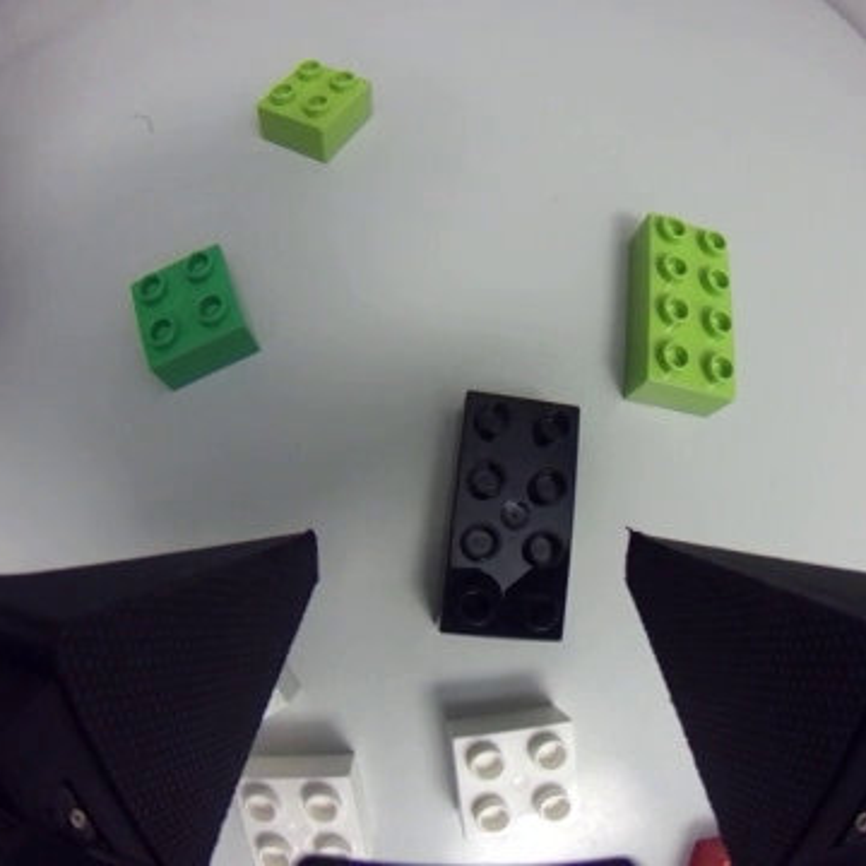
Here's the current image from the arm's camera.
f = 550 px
**Scanning this photo from bottom to top, which of the white bricks or the loose black brick @ (513, 491) do you reach last?**
the loose black brick

**If this image loads line by line from the top down, which of the white bricks or the loose black brick @ (513, 491) appears on screen first?**
the loose black brick

